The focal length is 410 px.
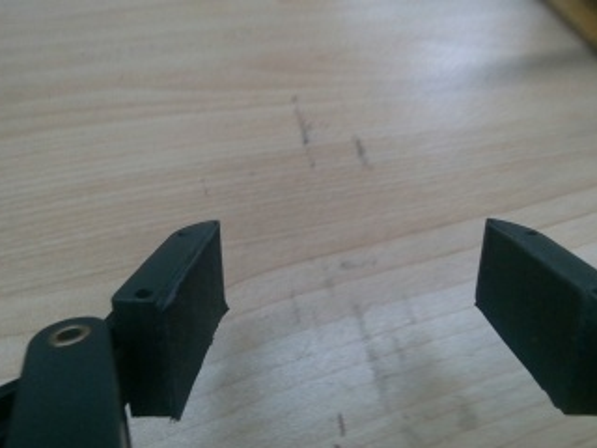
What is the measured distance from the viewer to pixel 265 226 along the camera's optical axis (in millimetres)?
147

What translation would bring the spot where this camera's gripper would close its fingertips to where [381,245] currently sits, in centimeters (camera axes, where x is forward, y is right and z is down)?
(2.9, 1.6, 0.0)

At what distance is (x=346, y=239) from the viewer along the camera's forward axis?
0.471 feet

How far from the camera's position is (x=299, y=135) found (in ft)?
0.560

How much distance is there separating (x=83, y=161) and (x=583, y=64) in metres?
0.236

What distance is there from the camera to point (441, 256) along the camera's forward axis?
0.458 feet

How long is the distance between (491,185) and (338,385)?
0.097m

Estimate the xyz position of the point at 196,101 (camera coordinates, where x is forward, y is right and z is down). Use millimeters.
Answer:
(182, -45, -55)

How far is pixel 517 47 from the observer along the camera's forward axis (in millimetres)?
203

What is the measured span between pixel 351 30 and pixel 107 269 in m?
0.165

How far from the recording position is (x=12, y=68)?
0.195 m

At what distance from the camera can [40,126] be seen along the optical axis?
0.572 ft

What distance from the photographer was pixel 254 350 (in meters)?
0.123

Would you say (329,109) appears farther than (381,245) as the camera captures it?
Yes

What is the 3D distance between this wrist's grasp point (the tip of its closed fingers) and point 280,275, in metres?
0.032

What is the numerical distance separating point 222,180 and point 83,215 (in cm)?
5.2

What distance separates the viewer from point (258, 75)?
191 mm

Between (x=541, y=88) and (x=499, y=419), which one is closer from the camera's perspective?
(x=499, y=419)

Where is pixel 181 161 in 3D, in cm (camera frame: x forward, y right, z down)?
(16.3, -4.6, -2.5)

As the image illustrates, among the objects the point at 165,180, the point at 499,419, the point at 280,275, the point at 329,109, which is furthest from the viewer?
the point at 329,109

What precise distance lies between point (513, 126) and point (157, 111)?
0.512 ft

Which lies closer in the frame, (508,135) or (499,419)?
(499,419)

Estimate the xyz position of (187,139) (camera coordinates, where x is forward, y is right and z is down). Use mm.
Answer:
(170, -46, -35)

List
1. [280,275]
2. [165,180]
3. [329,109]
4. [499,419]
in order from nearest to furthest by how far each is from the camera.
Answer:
[499,419] → [280,275] → [165,180] → [329,109]

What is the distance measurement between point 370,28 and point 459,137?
0.083 metres

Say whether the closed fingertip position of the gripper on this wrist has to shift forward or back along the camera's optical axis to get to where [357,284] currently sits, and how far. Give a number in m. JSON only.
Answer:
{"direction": "forward", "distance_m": 0.021}

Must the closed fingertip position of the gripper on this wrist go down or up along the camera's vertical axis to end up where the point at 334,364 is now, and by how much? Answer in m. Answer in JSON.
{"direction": "down", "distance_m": 0.035}
